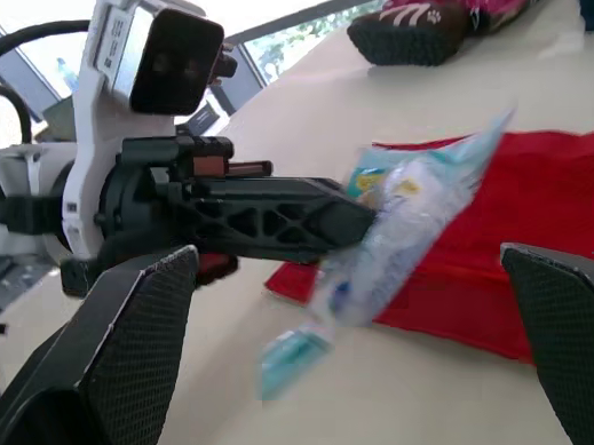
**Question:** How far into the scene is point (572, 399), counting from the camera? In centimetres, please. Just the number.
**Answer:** 7.5

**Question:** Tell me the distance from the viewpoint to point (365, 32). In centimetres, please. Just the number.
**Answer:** 56.4

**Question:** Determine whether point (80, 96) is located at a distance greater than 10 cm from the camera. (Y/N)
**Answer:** Y

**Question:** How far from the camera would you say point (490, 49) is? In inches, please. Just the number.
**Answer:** 18.9

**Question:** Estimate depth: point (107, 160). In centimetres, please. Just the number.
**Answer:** 19.2

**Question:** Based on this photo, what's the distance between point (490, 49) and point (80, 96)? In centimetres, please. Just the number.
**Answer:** 44.1

